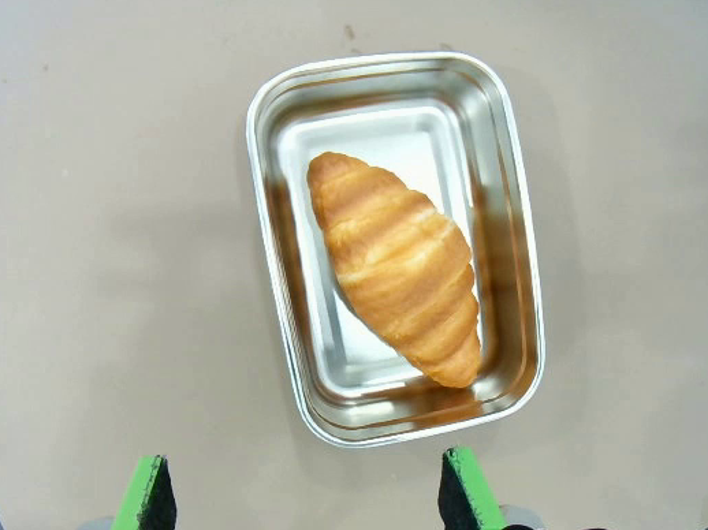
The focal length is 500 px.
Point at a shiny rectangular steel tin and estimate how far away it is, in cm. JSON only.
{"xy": [427, 118], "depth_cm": 26.7}
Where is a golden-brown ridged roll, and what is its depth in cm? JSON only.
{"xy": [399, 256], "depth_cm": 24.9}
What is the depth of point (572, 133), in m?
0.273
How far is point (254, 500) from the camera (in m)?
0.310
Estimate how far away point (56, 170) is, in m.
0.263
